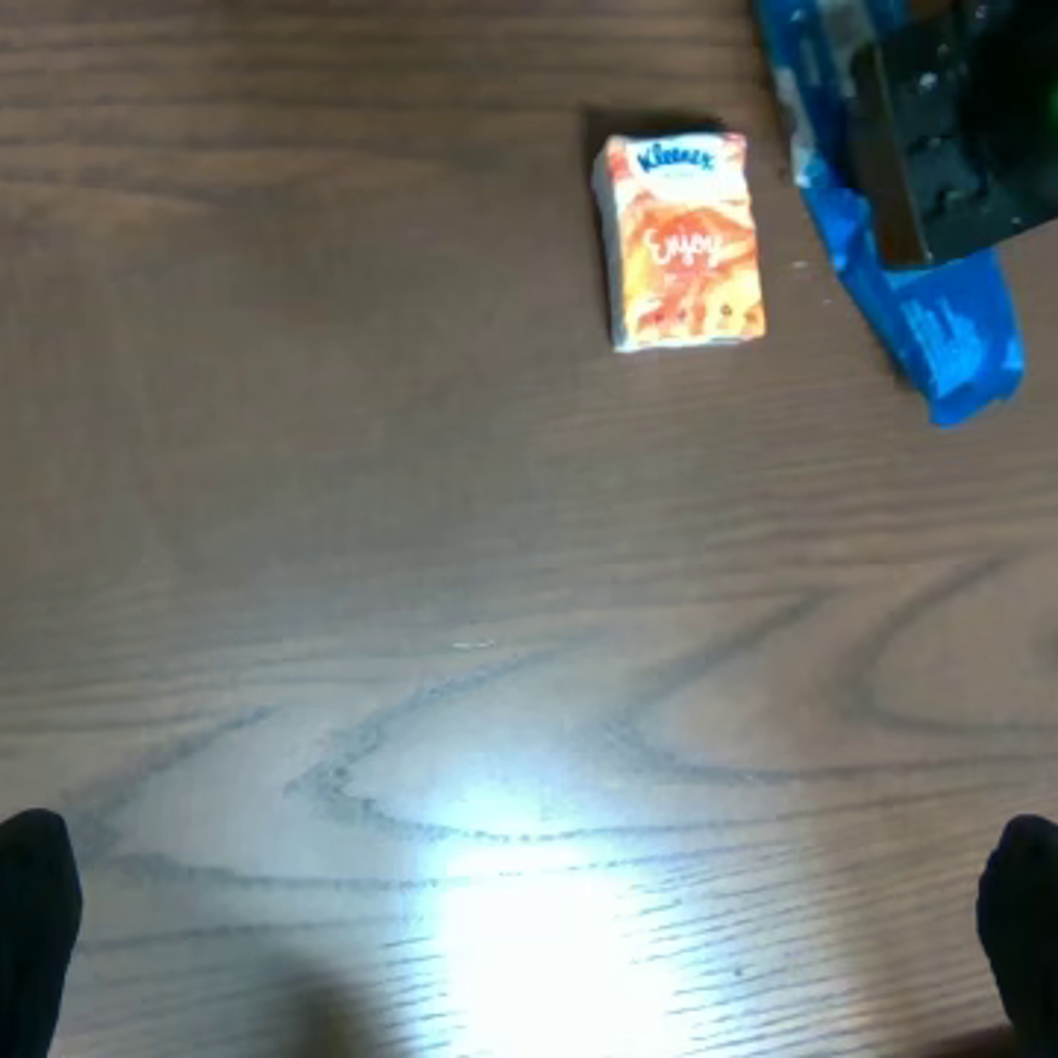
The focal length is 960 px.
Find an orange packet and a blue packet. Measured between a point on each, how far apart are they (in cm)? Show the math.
Orange packet: at (671, 180), depth ≈ 33.9 cm
Blue packet: at (938, 310), depth ≈ 36.1 cm
Offset across the image ≈ 11.3 cm
Depth offset = 36.1 - 33.9 = 2.2 cm
Distance = √(offset across the image² + depth offset²) = √(11.3² + 2.2²) = 11.5 cm
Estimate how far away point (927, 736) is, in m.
0.393
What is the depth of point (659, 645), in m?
0.373
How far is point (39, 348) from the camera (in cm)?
33.4
